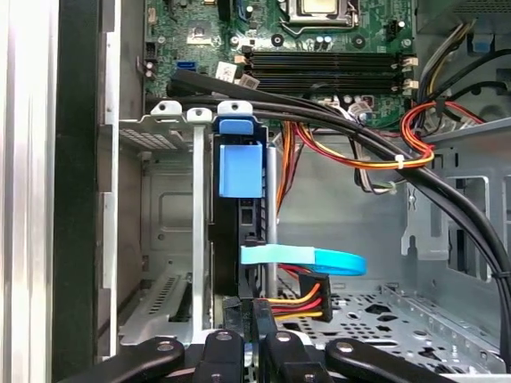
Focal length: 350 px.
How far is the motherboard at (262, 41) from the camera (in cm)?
31.7
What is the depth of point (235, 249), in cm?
17.8
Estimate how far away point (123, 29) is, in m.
0.252
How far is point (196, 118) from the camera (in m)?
0.175
